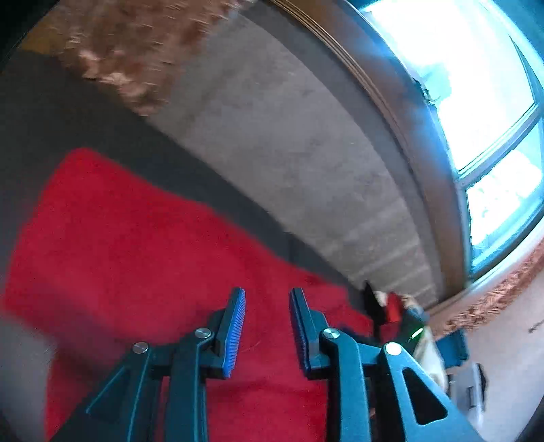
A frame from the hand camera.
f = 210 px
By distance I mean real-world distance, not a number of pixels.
The point at x=97, y=253 and the point at x=147, y=256 sit about 4.3 centimetres from each other.
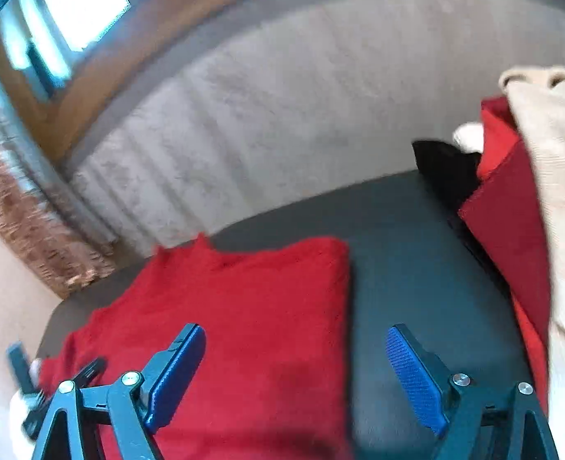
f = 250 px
The point at x=313, y=439 and the point at x=149, y=234 sit about 65.5 centimetres from each other.
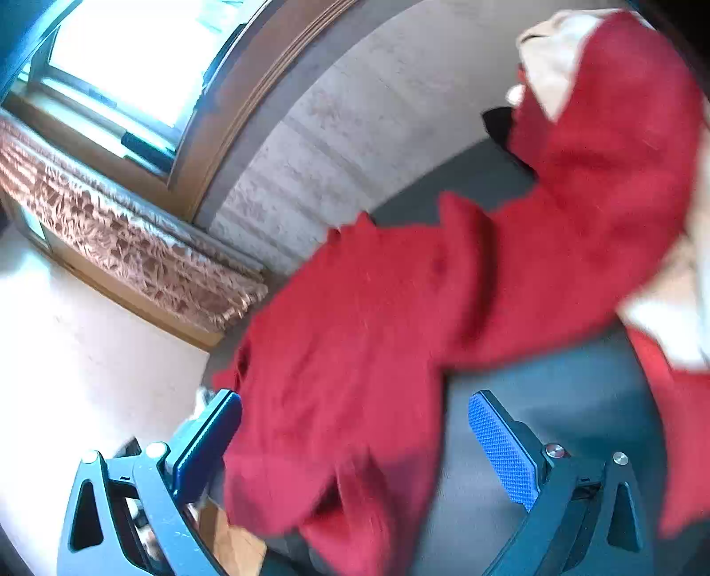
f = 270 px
The point at x=528, y=367 and the point at x=224, y=107 sit about 64.2 centimetres from each other.
